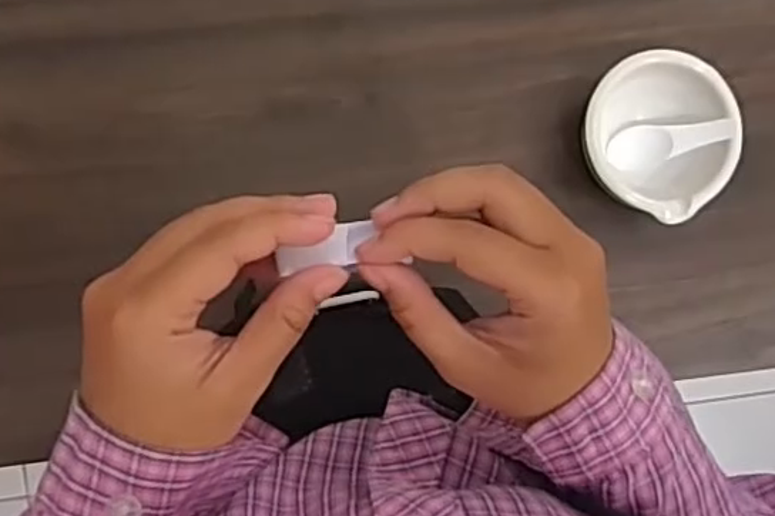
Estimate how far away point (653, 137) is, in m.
0.516
